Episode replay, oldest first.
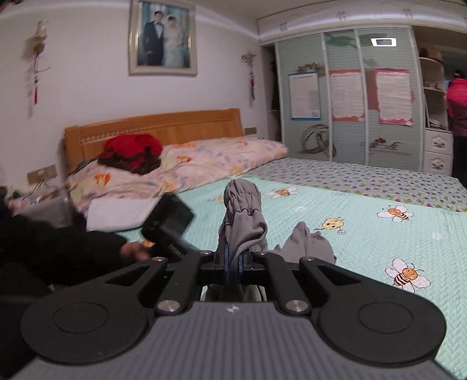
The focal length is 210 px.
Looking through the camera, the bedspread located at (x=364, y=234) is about 0.7 m away.
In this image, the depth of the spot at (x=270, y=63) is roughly 2.7 m.
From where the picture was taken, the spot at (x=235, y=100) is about 2.4 m away.
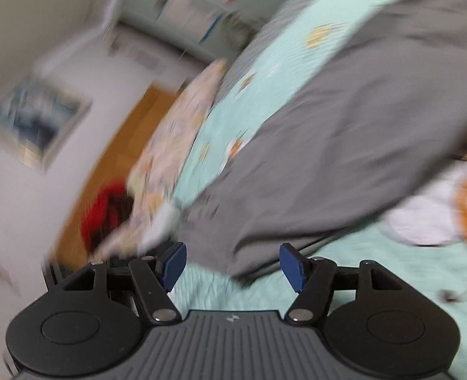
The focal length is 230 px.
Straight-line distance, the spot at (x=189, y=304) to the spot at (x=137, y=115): 1.7 m.
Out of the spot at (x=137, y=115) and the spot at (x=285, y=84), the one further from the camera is the spot at (x=137, y=115).
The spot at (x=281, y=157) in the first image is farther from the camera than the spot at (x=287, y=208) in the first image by 1.0 m.
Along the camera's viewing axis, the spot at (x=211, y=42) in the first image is 2.0 m out.
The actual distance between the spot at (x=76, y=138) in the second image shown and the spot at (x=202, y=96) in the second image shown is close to 1.0 m.
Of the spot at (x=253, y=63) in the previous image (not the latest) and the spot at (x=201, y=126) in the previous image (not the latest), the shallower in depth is the spot at (x=201, y=126) in the previous image (not the latest).
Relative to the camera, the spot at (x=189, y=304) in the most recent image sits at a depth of 0.4 m.
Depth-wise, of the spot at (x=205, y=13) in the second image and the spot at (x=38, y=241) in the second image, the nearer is the spot at (x=38, y=241) in the second image.
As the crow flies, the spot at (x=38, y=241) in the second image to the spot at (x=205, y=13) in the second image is 2.6 m.
